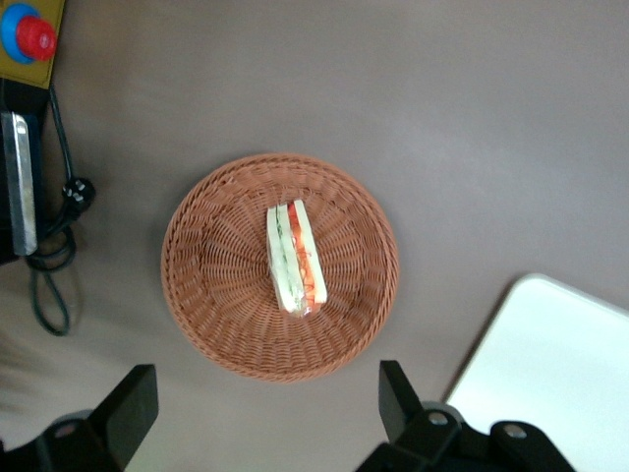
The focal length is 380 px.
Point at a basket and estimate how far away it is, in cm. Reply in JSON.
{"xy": [211, 286], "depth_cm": 51.7}
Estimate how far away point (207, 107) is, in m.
0.479
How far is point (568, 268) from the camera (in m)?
0.528
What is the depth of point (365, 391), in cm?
56.7
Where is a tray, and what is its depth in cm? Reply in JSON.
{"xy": [550, 374], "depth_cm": 55.9}
